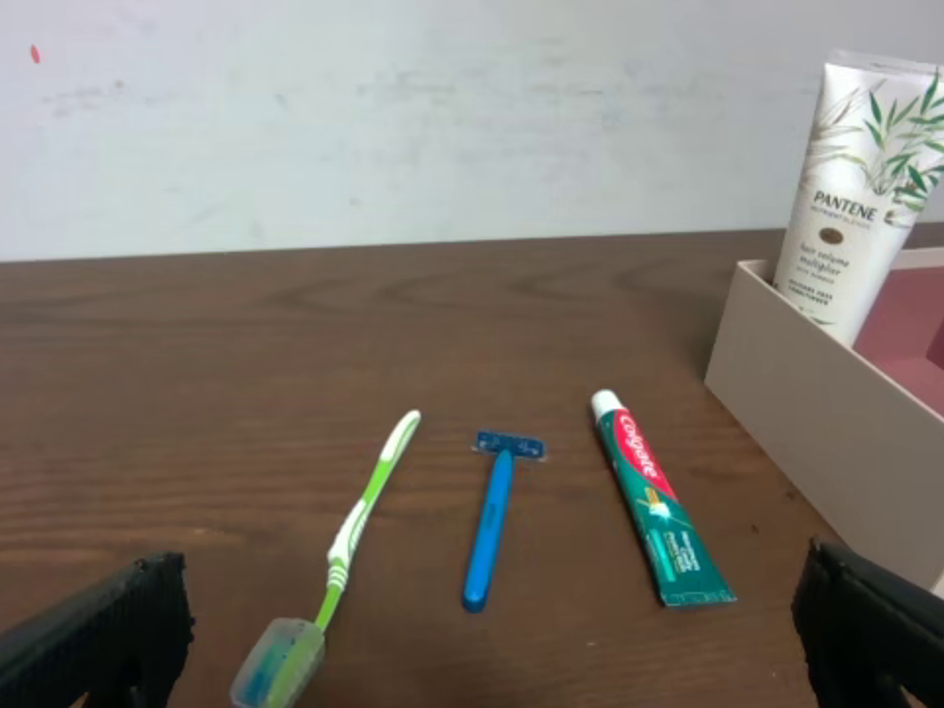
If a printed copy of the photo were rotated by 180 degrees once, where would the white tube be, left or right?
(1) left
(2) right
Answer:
1
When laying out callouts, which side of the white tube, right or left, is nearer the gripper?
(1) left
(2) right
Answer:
1
